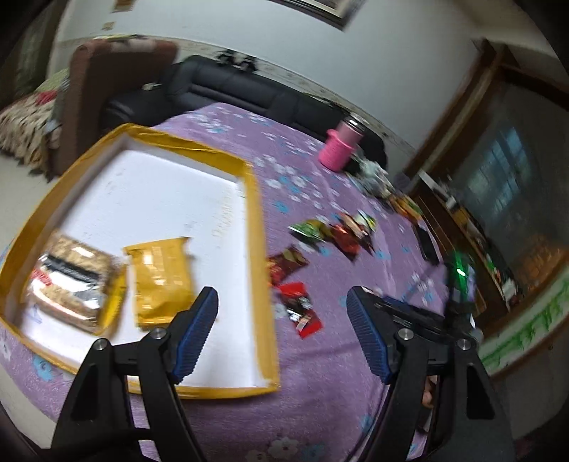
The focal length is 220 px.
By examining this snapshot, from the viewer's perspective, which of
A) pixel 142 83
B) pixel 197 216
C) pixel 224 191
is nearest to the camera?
pixel 197 216

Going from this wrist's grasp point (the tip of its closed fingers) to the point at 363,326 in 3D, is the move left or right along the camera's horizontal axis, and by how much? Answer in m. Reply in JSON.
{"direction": "right", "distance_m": 0.036}

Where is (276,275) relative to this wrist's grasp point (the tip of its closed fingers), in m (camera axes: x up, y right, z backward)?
(-0.014, -0.006, -0.126)

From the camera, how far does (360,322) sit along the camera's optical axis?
8.9 centimetres

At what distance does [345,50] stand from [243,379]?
1.963m

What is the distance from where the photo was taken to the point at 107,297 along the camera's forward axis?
122 millimetres

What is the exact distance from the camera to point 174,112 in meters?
1.221

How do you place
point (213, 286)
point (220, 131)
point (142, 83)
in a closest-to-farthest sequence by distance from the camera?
1. point (213, 286)
2. point (220, 131)
3. point (142, 83)

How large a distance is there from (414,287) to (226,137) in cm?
53.0

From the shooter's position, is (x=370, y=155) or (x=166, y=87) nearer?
(x=166, y=87)

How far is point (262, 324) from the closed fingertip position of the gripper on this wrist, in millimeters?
69

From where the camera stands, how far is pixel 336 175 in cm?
61.8

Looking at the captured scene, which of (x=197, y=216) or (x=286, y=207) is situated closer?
(x=197, y=216)

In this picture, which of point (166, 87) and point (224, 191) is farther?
point (166, 87)

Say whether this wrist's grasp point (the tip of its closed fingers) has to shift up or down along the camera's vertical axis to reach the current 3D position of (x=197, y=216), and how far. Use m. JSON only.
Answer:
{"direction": "up", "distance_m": 0.056}

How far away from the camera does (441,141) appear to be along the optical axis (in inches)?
53.72

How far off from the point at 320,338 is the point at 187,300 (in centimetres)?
14.6

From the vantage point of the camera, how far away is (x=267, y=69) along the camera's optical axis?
1353 mm

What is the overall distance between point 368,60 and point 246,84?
3.322ft

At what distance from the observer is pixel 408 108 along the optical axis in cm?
147.8

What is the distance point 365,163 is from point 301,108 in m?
0.949

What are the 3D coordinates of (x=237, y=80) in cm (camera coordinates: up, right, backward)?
(106.8, -31.0, -122.0)

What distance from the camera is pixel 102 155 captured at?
0.655ft

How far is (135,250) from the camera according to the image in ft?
0.525

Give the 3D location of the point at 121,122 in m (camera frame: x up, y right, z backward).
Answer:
(0.621, -0.893, -0.852)

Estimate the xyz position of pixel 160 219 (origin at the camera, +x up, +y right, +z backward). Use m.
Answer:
(0.017, -0.138, -0.221)

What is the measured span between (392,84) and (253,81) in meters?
1.155
